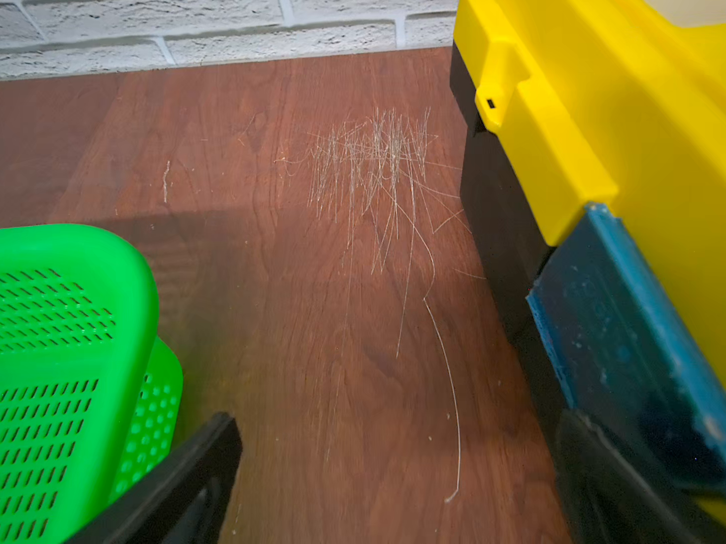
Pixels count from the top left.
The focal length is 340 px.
delta to the green perforated basket at <43, 247> (gripper frame) - left by 179 millimetres; up by 12 millimetres; forward by 82 millimetres
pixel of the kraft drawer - can't see any kraft drawer
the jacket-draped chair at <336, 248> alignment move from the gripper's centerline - not in frame
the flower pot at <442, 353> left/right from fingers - flower pot not visible
gripper move toward the yellow toolbox at <715, 153> - right by 68 millimetres; up by 71 millimetres; forward by 13 millimetres
